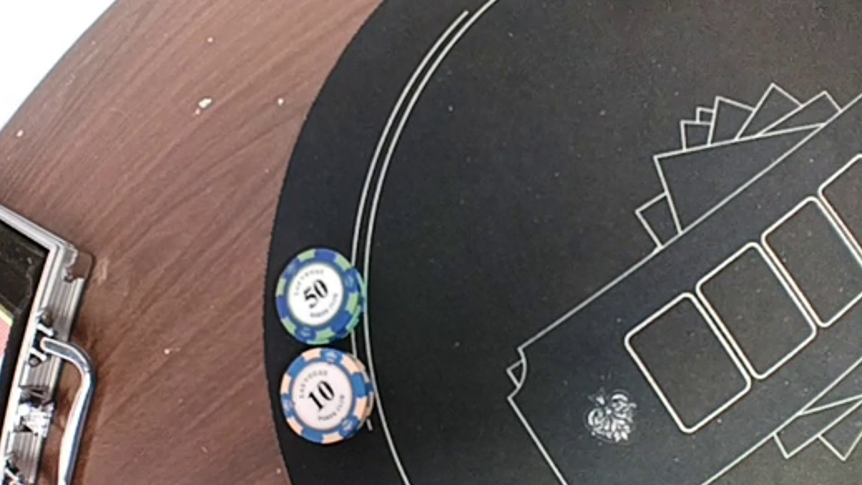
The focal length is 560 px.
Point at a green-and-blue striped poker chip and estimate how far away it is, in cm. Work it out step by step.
Pixel: (319, 294)
Edges: (287, 330), (351, 265)
Span in the image = sqrt((351 - 287)^2 + (330 - 265)^2) = 91 px
Real span ≈ 4.0 cm
Depth = focal length * real span / span in the image = 560 * 4.0 / 91 = 24.6 cm
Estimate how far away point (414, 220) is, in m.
0.240
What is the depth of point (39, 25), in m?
0.338
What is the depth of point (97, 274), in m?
0.293
